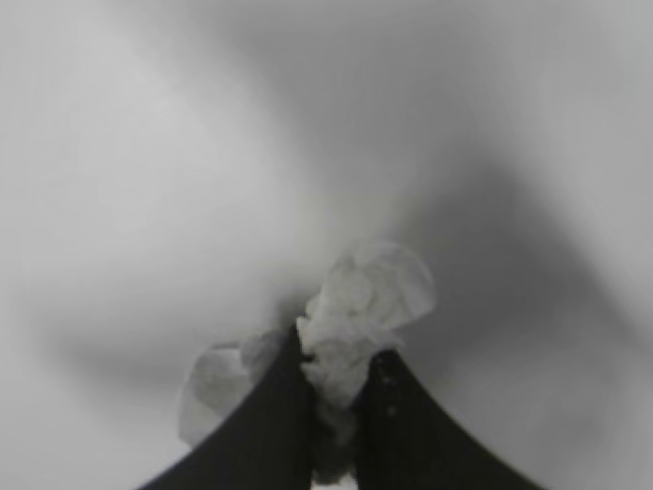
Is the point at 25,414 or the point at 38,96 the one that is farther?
the point at 25,414

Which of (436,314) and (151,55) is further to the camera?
(436,314)

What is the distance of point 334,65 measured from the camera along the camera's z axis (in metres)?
0.10

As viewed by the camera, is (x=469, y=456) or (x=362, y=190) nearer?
(x=469, y=456)

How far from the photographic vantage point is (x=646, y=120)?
10.4 centimetres

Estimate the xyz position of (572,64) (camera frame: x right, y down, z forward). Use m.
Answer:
(0.048, -0.035, 0.100)

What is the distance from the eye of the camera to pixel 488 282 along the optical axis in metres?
0.11

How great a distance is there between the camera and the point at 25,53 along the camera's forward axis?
9.1cm

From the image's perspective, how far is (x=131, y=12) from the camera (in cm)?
9.1

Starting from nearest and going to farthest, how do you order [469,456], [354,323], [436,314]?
[469,456] → [354,323] → [436,314]

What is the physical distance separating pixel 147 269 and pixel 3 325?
0.107 ft

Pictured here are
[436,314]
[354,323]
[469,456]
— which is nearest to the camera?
[469,456]

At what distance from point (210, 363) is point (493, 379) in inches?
2.59

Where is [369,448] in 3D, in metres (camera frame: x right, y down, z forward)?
(0.007, 0.036, 0.091)

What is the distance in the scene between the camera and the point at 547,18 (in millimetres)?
96

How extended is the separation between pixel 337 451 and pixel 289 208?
0.05 metres

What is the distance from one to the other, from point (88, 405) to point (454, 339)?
0.08 metres

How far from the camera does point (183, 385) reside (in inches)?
4.58

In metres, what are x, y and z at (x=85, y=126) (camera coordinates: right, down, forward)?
(-0.045, -0.022, 0.096)

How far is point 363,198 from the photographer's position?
105 millimetres

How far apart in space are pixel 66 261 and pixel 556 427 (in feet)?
0.39

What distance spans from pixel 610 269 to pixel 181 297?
9.5cm

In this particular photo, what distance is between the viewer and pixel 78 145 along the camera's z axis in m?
0.10
